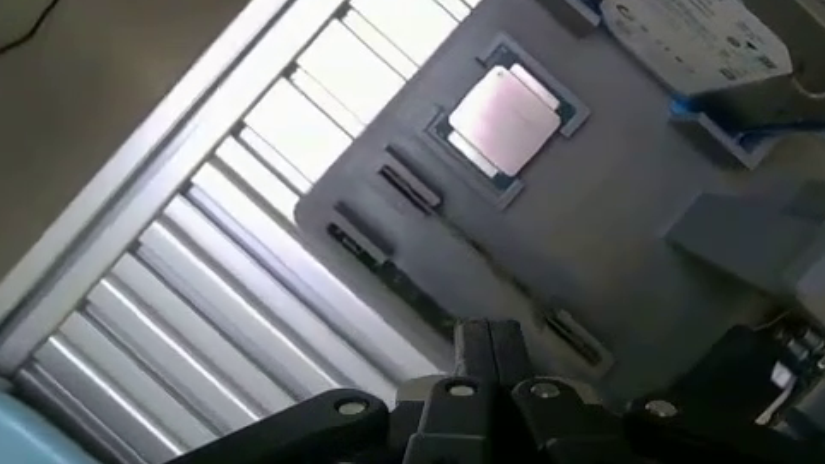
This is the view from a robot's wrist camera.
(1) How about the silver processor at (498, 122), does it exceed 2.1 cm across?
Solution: Yep.
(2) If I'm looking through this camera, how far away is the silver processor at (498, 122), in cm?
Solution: 31.7 cm.
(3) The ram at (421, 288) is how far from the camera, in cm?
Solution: 33.2 cm.
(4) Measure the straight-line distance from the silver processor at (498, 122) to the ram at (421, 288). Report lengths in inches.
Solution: 3.6 in.
